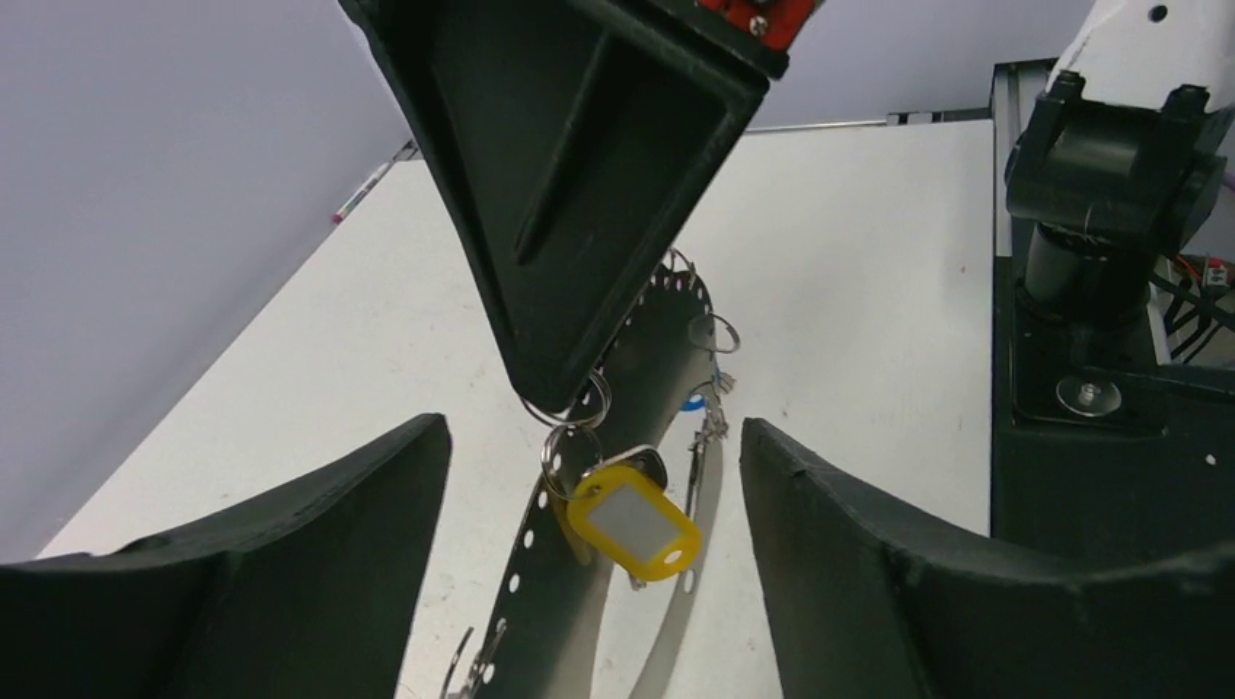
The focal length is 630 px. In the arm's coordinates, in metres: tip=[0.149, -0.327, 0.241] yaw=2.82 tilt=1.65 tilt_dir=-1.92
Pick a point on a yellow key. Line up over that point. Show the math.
Yellow key: at (628, 520)
Going straight down, the gripper lands at: (592, 428)
Error right in the picture ≈ 0.003 m
Error up in the picture ≈ -0.014 m
Picture right, in the arm's axes = (cos(yaw), sin(yaw)) = (cos(2.82), sin(2.82)) = (-0.949, 0.316)
Picture up, in the arm's axes = (-sin(yaw), cos(yaw)) = (-0.316, -0.949)
Move = error right × picture right + error up × picture up = 0.003 × (-0.949, 0.316) + (-0.014) × (-0.316, -0.949) = (0.002, 0.014) m
Target = tip + move = (0.149, -0.327) + (0.002, 0.014) = (0.151, -0.313) m
Distance to move = √(0.002² + 0.014²) = 0.014 m
Already lined up (within 0.02 m)? 0.014 < 0.02, so yes
